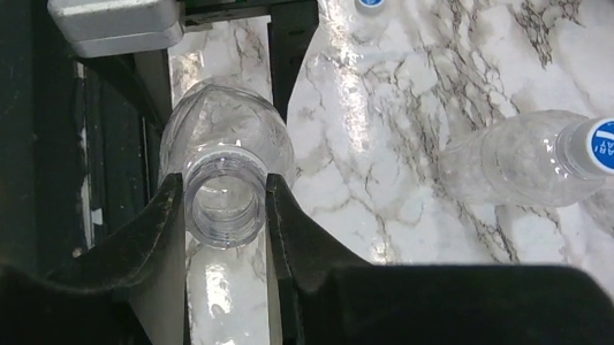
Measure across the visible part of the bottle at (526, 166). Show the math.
Real size ~ 6.0 cm
Endpoints: (526, 114), (526, 205)
Size in pixels = 205 - 114 = 91 px
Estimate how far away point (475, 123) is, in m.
0.438
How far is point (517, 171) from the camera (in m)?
0.277
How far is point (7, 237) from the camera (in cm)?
48.5
